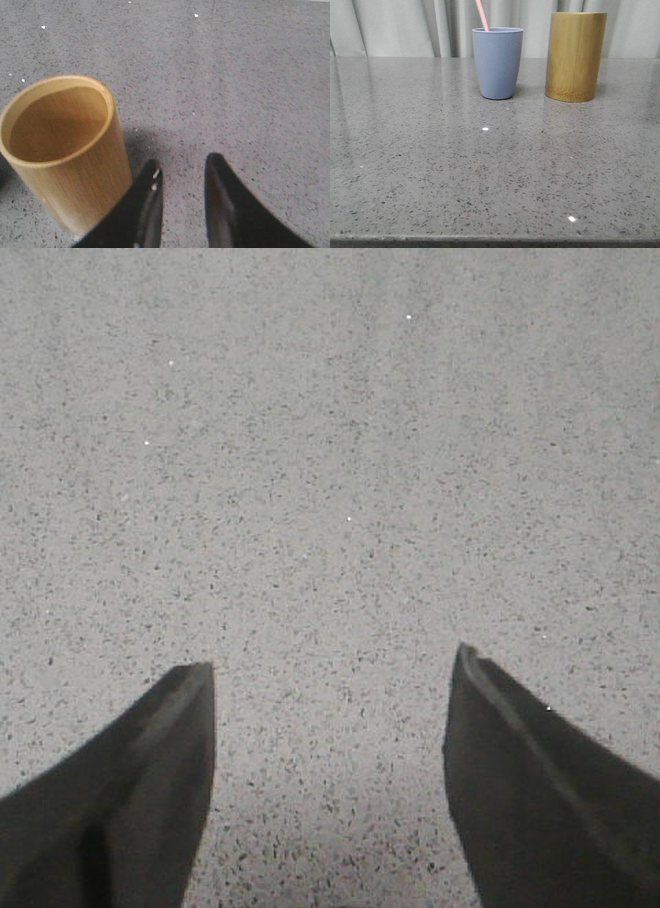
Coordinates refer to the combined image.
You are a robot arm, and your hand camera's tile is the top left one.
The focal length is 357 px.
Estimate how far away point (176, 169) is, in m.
0.368
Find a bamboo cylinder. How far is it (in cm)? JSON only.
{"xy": [66, 145], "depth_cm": 31.5}
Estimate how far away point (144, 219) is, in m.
0.077
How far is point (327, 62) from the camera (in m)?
0.466
